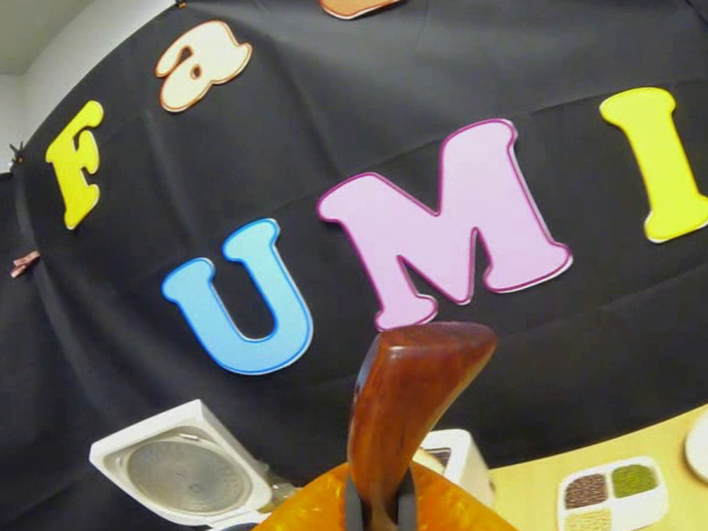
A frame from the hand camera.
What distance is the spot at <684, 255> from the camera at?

Approximately 47.5 centimetres

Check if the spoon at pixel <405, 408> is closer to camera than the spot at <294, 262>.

Yes

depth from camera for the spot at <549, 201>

Approximately 54.5 centimetres

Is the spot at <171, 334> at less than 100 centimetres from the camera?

Yes

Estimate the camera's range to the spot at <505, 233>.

Approximately 57.8 centimetres

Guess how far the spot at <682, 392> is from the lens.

Approximately 50.3 centimetres

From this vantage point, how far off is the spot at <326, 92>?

Approximately 62.0 centimetres

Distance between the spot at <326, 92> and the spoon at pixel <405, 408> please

Approximately 66.7 centimetres

